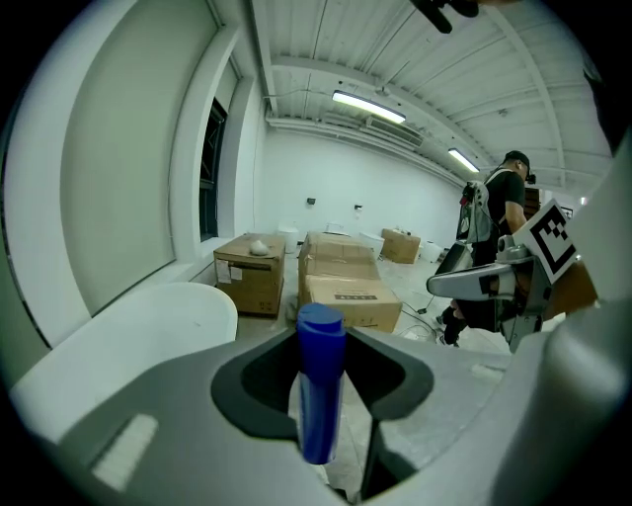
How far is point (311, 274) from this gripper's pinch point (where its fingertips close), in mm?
867

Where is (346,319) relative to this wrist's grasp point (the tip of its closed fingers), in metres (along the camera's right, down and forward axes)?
(0.136, 0.282, 0.619)

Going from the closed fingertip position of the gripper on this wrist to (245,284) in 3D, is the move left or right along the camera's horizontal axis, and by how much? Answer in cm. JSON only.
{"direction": "left", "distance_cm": 50.9}

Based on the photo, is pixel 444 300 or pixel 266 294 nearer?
pixel 266 294

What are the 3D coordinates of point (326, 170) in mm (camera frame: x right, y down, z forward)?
(169, -1761, 2868)

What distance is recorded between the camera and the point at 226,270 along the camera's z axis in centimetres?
90.6

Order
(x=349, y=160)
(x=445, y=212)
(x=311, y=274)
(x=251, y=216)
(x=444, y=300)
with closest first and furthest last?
(x=311, y=274)
(x=444, y=300)
(x=251, y=216)
(x=349, y=160)
(x=445, y=212)

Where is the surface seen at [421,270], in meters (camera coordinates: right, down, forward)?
(2.166, 0.326, 2.778)

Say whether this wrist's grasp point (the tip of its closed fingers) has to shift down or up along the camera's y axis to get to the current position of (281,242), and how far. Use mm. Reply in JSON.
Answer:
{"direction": "up", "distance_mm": 165}

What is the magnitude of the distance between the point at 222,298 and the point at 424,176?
4699 mm

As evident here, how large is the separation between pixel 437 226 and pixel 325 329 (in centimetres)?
514.3

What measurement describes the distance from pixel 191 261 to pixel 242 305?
1.692 ft

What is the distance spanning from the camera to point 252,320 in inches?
41.39

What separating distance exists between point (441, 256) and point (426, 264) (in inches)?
48.81

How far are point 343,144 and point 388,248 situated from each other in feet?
8.16

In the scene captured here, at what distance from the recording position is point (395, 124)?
2.00 m

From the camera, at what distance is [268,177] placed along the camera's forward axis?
2.71 meters

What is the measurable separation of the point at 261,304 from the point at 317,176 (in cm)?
274.9

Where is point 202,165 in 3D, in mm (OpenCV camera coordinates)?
(-1300, -1009, 1288)

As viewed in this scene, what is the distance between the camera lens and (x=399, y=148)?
2481 mm

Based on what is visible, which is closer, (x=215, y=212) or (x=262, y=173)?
(x=215, y=212)

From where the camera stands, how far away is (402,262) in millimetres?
3025

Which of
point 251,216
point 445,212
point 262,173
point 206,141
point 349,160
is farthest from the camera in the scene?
point 445,212

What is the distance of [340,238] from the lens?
1.24 meters

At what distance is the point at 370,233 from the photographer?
3418 mm

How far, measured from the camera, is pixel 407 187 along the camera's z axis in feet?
10.53

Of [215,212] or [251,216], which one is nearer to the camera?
[215,212]
